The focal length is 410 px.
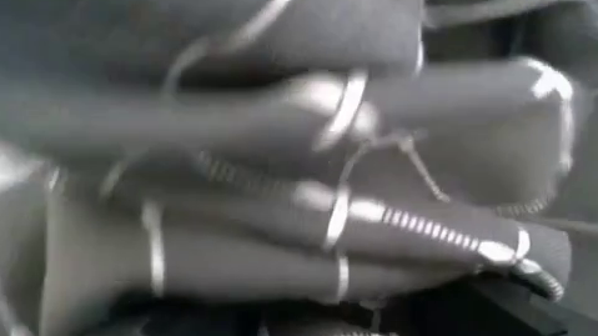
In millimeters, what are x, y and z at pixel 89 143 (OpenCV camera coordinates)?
(-33, -4, 63)

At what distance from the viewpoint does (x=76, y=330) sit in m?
0.066

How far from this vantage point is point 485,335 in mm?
74

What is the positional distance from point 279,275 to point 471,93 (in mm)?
44

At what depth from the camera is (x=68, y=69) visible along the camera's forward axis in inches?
2.60

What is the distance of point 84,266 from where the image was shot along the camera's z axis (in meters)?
0.066

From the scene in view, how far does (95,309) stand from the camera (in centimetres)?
6.6

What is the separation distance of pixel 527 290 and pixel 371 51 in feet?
0.173

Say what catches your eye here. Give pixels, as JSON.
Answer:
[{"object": "dark grey-and-white checked towel", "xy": [301, 231]}]

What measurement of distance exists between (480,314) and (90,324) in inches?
2.76

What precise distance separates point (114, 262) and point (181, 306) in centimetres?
1.3

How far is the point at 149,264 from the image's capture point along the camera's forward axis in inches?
2.57

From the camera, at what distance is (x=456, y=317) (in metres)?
0.083

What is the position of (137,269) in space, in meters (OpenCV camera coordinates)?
(-0.027, 0.017, 0.065)

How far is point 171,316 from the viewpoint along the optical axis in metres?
0.064
